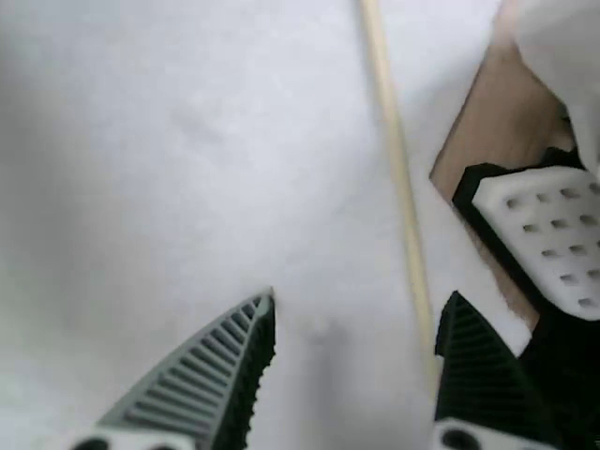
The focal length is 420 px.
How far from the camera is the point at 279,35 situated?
147 mm

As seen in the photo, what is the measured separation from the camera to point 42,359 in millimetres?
178

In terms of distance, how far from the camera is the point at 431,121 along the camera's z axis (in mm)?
149

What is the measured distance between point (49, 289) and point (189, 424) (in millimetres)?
122

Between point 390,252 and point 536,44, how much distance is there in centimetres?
8.2

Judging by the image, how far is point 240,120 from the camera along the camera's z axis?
154 mm

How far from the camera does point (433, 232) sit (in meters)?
0.157

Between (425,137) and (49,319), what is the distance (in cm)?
16.5

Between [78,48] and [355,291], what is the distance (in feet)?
0.444

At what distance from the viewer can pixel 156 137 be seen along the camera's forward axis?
0.514ft

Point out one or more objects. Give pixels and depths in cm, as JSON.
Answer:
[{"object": "brown strip", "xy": [497, 112], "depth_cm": 14.7}]

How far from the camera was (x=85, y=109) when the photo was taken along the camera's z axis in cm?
15.7

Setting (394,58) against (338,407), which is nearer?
(394,58)

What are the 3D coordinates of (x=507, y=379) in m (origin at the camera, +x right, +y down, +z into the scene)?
(0.044, 0.033, 0.090)

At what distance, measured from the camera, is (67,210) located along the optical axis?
0.165 metres

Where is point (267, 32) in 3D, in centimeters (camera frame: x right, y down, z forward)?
(-1.1, -6.7, 14.7)
